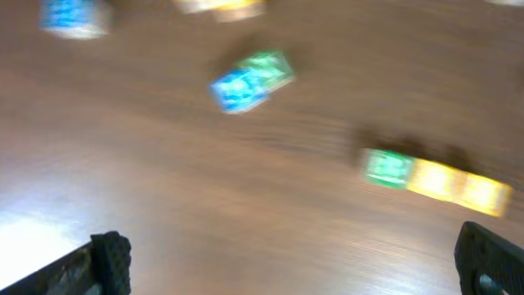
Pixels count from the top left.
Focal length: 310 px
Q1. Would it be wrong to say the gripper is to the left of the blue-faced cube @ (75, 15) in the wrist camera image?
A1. Yes.

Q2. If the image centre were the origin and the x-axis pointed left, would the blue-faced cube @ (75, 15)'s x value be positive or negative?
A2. Positive.

